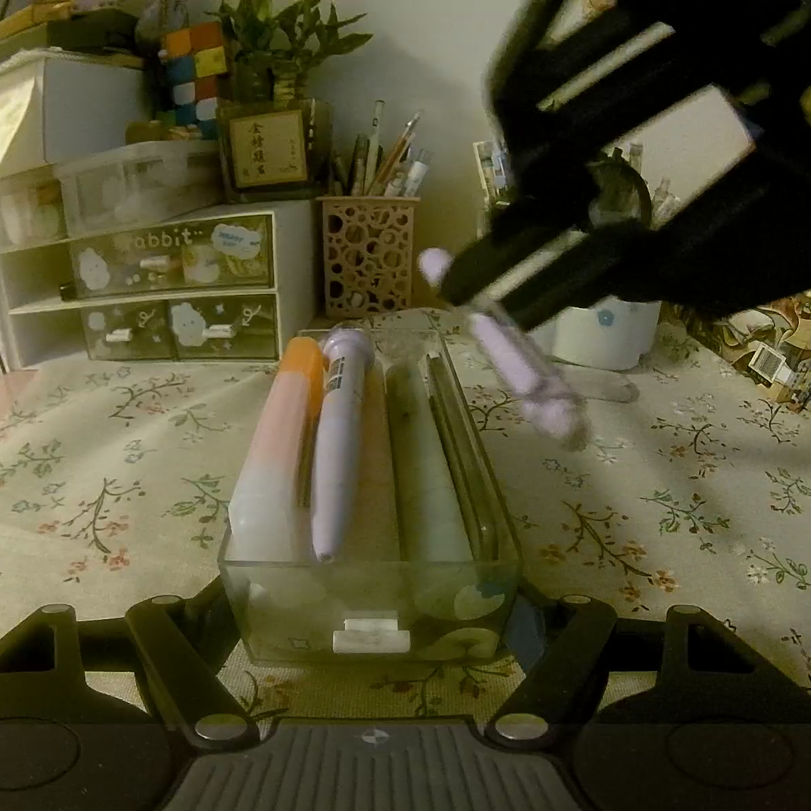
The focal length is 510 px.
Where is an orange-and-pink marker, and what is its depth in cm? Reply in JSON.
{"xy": [277, 449], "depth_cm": 13.3}
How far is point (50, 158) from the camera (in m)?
0.208
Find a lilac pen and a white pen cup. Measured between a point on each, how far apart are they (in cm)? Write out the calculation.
Lilac pen: at (339, 435), depth ≈ 13.8 cm
White pen cup: at (607, 333), depth ≈ 29.0 cm
Offset in the image plane ≈ 17.3 cm
Depth offset = 29.0 − 13.8 = 15.2 cm
Total distance = √(offset in the image plane² + depth offset²) = √(17.3² + 15.2²) = 23.0 cm
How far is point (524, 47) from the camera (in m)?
0.079
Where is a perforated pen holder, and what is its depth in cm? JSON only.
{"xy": [369, 255], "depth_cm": 36.2}
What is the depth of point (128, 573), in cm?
16.1
